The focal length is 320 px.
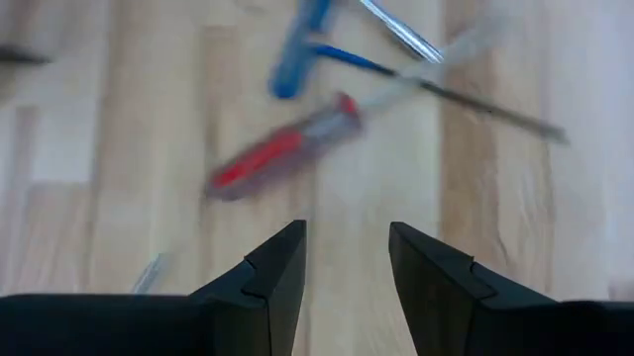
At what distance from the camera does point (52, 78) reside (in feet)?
0.752

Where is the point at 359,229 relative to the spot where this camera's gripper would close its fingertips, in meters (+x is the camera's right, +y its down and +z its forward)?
(0.014, 0.010, 0.086)

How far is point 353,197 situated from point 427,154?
0.052 m

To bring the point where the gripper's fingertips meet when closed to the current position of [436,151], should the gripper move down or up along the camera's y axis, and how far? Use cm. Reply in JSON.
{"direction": "up", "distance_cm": 3.8}

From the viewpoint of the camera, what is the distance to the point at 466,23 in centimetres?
20.2

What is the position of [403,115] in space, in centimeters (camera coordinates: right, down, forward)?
(5.2, -4.2, 20.0)

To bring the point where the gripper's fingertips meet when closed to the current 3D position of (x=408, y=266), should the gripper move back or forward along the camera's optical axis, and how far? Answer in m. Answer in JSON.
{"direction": "back", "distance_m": 0.021}

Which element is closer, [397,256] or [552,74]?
[397,256]

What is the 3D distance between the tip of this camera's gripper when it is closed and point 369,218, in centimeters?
8.9

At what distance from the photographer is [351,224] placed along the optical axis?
0.197m

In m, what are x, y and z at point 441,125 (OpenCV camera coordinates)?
(0.074, -0.035, 0.197)

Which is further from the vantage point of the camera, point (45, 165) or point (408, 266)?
point (45, 165)

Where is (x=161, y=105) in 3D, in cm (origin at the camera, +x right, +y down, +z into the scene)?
(-10.8, -5.3, 21.8)

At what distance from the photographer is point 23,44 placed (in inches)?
9.22

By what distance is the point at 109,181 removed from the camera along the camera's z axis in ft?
0.711

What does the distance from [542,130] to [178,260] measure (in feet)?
0.783

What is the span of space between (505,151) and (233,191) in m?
0.169

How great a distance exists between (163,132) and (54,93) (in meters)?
0.090

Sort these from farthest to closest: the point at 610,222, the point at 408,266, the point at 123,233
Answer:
the point at 123,233
the point at 610,222
the point at 408,266

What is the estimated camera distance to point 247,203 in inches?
8.07

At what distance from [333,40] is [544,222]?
17.0cm

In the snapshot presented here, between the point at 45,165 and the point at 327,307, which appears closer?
the point at 327,307

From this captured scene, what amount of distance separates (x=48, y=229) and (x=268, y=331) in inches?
9.31

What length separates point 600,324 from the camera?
0.035 metres

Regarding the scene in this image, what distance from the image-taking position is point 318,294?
194mm

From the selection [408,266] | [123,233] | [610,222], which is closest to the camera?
[408,266]

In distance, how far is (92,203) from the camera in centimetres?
21.6
